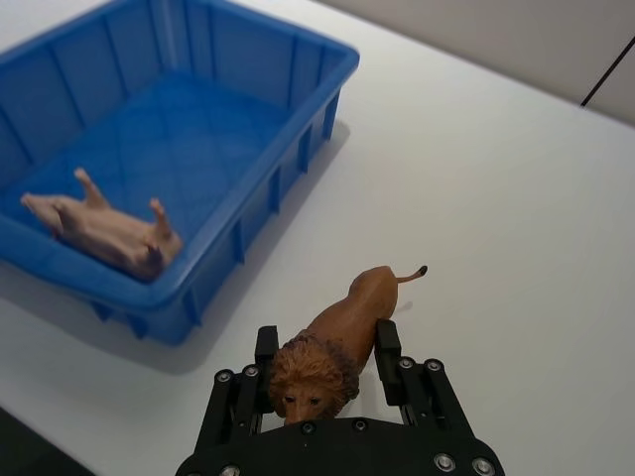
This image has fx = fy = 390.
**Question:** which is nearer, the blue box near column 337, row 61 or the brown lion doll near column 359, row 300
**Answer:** the brown lion doll

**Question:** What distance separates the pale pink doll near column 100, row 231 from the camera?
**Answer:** roughly 20.2 centimetres

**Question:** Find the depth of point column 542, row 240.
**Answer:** roughly 29.3 centimetres

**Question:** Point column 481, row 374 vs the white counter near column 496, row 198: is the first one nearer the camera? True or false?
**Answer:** true

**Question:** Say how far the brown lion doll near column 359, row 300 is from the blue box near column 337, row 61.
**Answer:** roughly 19.7 centimetres

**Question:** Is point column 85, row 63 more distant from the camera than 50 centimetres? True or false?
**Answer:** false

